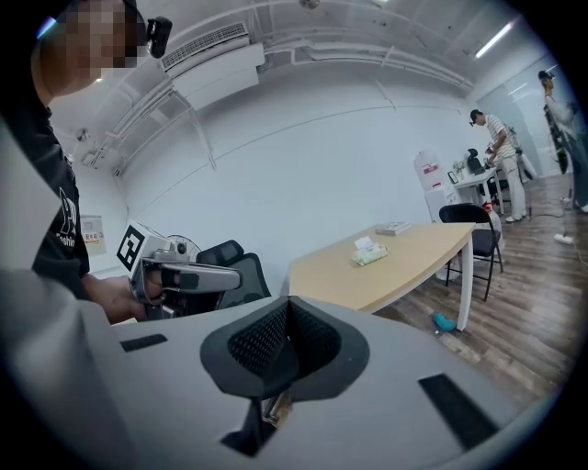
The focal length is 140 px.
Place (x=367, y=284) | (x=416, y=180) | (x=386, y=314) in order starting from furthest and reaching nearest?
(x=416, y=180), (x=386, y=314), (x=367, y=284)

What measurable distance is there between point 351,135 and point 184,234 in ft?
7.763

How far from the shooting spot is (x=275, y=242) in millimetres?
1442

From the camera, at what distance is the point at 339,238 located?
1431 millimetres

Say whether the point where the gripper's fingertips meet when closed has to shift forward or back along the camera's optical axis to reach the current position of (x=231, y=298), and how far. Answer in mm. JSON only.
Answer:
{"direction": "forward", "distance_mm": 792}

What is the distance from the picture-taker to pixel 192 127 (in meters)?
1.417

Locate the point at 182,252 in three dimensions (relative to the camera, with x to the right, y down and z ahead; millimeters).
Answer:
(-184, 38, 196)

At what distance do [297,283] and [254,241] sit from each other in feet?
2.603

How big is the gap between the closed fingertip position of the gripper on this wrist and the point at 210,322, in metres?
0.059

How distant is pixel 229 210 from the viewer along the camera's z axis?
56.68 inches

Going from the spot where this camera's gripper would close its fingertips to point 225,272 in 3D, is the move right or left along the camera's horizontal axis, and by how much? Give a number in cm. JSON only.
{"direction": "left", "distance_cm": 7.7}

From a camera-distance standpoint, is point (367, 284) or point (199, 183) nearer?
point (367, 284)

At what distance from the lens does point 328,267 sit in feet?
2.770

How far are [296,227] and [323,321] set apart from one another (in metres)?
1.367

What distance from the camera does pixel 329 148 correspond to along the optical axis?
141.8 centimetres

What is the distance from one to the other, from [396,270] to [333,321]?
23.12 inches

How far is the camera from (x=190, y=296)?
17.2cm

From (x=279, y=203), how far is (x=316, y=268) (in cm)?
80.5

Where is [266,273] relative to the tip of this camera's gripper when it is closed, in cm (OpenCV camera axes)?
(-26.5, 40.9, 134.6)

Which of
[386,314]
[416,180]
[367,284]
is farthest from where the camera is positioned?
[416,180]

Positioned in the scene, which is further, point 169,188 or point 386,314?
point 169,188

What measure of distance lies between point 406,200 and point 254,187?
1.832 metres

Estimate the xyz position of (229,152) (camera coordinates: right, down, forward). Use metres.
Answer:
(-0.738, -0.915, 1.430)

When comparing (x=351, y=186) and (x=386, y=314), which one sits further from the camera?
(x=351, y=186)

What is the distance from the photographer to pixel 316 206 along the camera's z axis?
4.686ft

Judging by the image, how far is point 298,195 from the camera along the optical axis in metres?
1.428

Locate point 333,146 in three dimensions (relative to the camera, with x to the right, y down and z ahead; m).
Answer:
(0.470, -0.965, 1.417)
